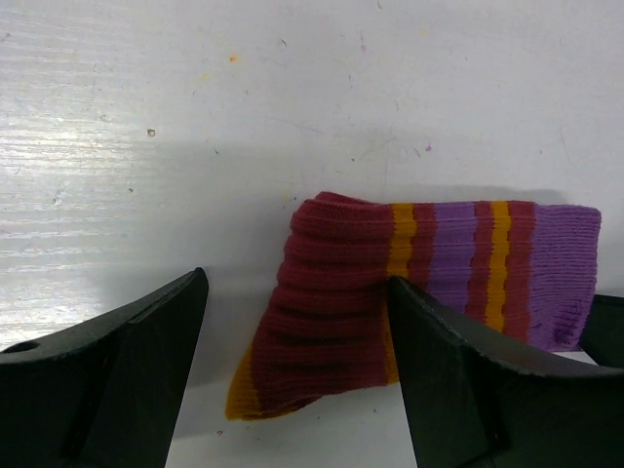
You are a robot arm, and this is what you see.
the maroon sock near (341,312) distance from lens: 15.3 centimetres.
the spot at (546,432) depth from viewpoint: 5.4 centimetres.
the spot at (57,447) z-depth: 6.8 centimetres.
sensor-to-spot at (328,448) distance: 17.9 centimetres.
